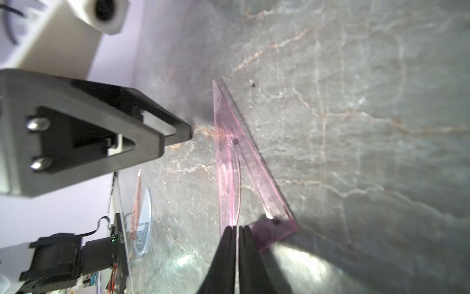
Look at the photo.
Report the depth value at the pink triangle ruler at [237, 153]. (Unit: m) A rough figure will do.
Somewhere near 0.12 m.
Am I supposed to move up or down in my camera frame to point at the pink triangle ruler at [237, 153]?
Head up to aim at the pink triangle ruler at [237, 153].
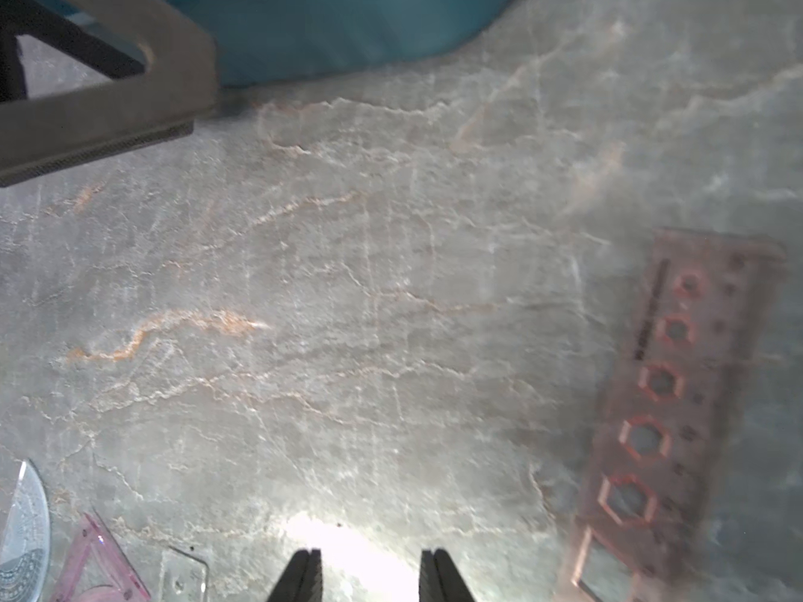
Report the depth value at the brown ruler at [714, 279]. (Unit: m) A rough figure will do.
Somewhere near 0.12 m.
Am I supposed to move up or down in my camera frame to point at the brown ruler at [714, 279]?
Head up to aim at the brown ruler at [714, 279].
